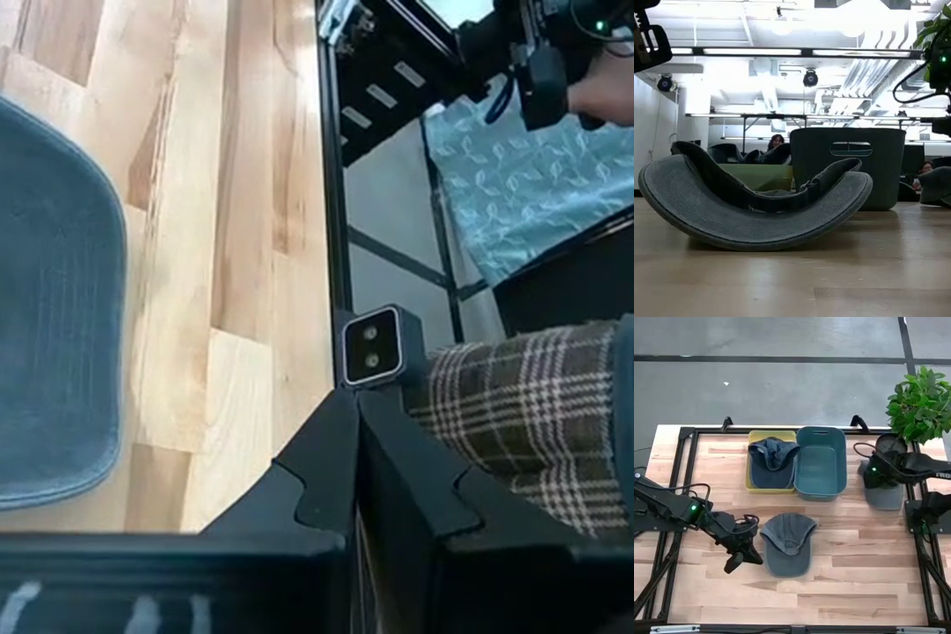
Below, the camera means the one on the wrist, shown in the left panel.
By what amount is pixel 504,71 deeper than pixel 285,421?
(A) 16 inches
(B) 25 inches
(A) 16 inches
If you measured from the camera, would pixel 438,460 or pixel 555,153 be closer?
(A) pixel 555,153
(B) pixel 438,460
(B) pixel 438,460
State how much farther from the camera pixel 472,279 is than pixel 272,486.
(A) 53 inches
(B) 98 inches
(B) 98 inches
Give an estimate of the distance between pixel 555,153 and pixel 285,421.
(A) 44 inches
(B) 92 inches
(B) 92 inches
Tell me if pixel 323,564 is nearer to the camera than 0.8 inches.
(A) No
(B) Yes
(A) No
